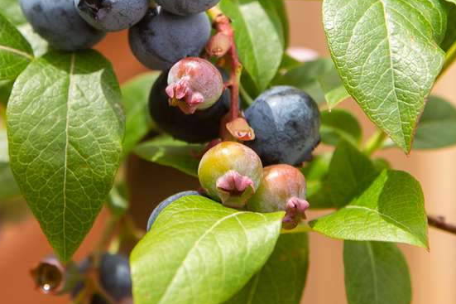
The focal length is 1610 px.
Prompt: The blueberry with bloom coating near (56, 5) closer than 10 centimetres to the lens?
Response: nope

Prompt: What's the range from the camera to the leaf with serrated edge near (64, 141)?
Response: 25.3 centimetres

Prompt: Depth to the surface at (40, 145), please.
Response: 25.2 centimetres

